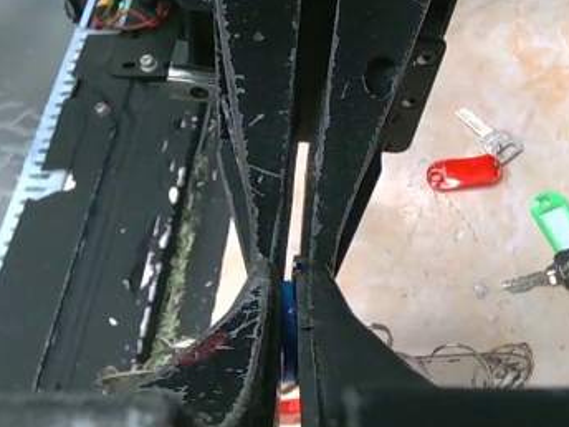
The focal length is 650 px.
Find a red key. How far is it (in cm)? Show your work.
Position in the image: (455, 172)
Opposite edges: (427, 178), (501, 169)
Apparent size = √((501 − 427)² + (178 − 169)²) = 75 px
Real size ≈ 4.8 cm
Depth = focal length × real size ÷ apparent size = 650 × 4.8 ÷ 75 = 41.6 cm
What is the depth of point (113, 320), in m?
0.416
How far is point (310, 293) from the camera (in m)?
0.119
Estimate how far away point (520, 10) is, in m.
0.484
